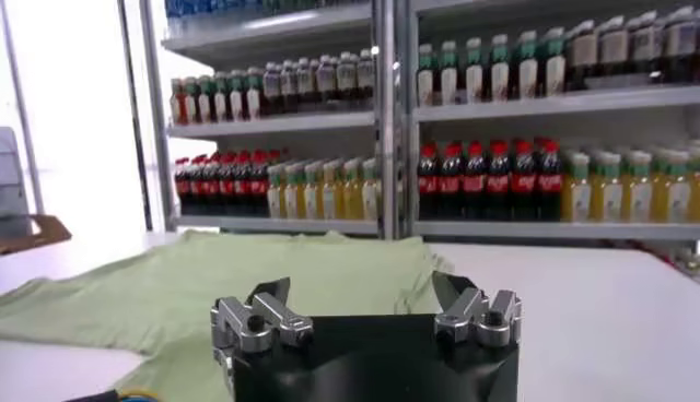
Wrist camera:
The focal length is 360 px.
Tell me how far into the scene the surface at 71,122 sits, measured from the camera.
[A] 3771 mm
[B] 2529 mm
B
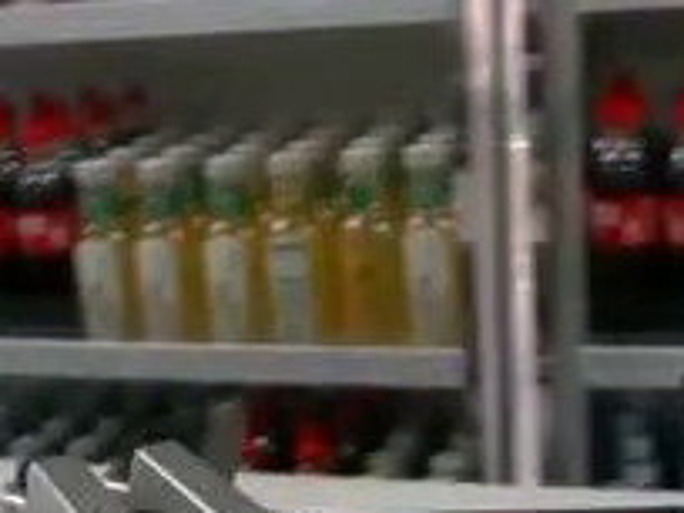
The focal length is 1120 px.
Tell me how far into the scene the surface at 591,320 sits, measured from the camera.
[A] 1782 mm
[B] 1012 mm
B
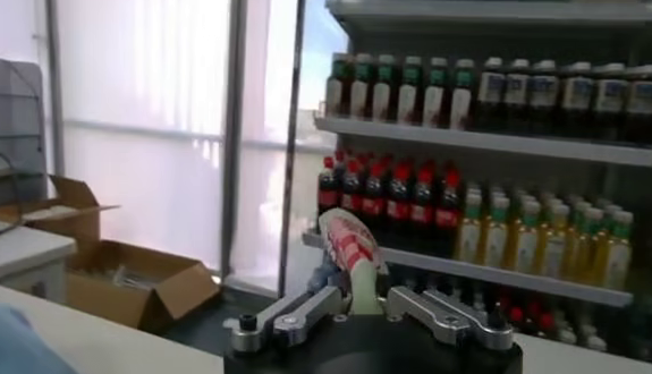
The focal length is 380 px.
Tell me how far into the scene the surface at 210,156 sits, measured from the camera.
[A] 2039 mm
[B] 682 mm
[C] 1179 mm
A
